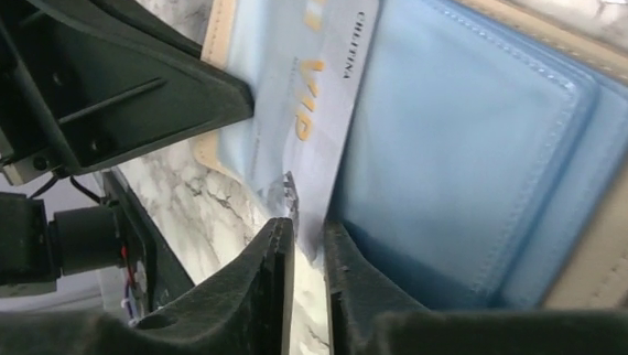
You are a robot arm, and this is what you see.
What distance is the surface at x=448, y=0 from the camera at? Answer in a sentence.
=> Seen from the camera, the surface at x=448, y=0 lies at a depth of 10cm.
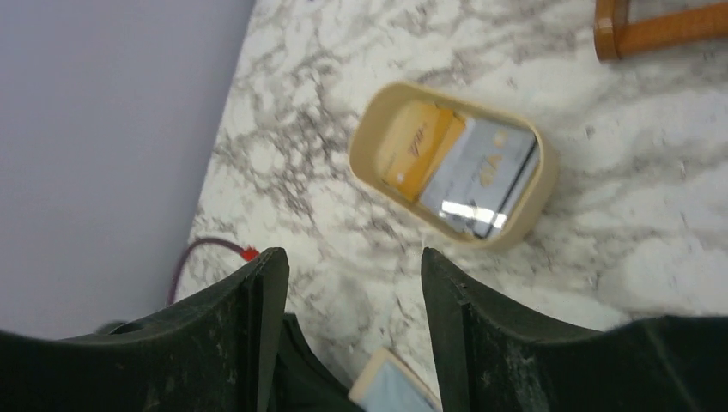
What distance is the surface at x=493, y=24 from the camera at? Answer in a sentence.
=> Seen from the camera, the surface at x=493, y=24 lies at a depth of 34cm.
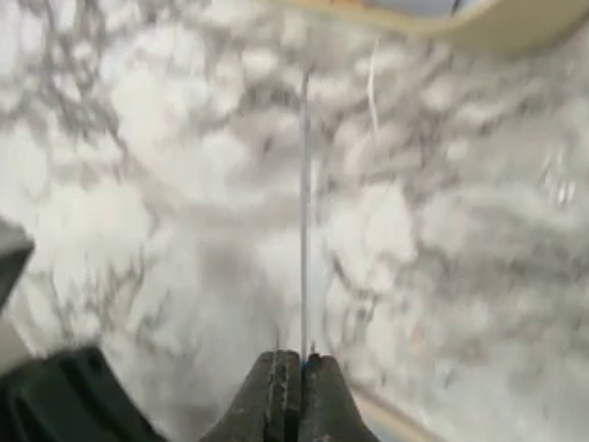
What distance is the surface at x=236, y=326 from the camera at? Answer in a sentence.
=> Seen from the camera, the surface at x=236, y=326 lies at a depth of 34cm.
